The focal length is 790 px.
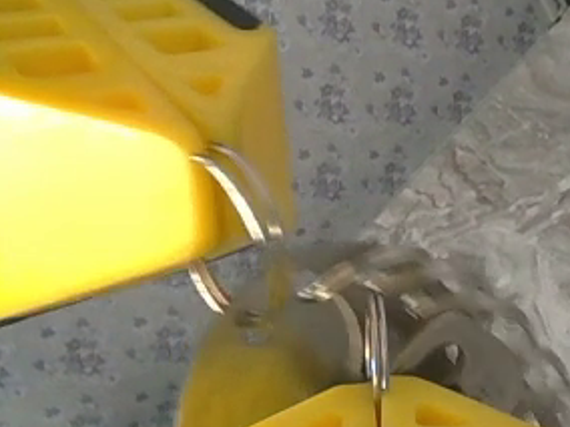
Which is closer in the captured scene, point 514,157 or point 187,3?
point 187,3

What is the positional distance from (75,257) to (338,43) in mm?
718

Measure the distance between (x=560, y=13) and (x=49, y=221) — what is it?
0.888 meters

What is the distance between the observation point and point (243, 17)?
0.126 m

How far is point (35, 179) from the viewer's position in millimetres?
99

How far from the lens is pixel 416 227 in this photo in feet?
2.509

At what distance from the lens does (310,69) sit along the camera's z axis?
2.584 ft

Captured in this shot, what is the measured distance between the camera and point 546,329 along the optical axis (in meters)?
0.602

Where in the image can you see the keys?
[380, 335]

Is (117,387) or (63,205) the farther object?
(117,387)

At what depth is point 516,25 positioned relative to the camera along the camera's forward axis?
0.879 metres

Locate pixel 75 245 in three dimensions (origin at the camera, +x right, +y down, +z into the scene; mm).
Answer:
(-25, 4, 100)

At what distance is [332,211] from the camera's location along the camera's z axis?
33.98 inches

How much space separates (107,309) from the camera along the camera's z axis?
0.789m

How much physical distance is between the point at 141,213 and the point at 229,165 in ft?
0.040

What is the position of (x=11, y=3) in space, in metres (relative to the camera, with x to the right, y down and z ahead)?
(-0.042, -0.033, 0.123)

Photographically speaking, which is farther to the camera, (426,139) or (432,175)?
(426,139)

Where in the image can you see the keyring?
(241,199)
